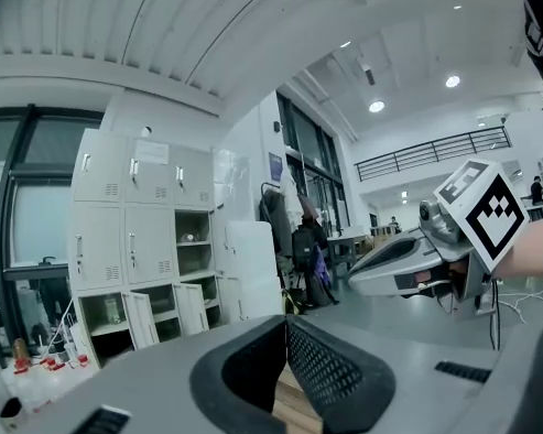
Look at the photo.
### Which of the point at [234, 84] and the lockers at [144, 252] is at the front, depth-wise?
The lockers at [144, 252].

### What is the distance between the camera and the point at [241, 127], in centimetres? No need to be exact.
230 cm.

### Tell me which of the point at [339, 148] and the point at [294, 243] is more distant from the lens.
The point at [339, 148].

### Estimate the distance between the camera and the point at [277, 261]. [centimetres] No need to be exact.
171 cm.

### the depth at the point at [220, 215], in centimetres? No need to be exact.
108 cm.

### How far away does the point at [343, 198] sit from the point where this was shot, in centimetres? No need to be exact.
553 cm.

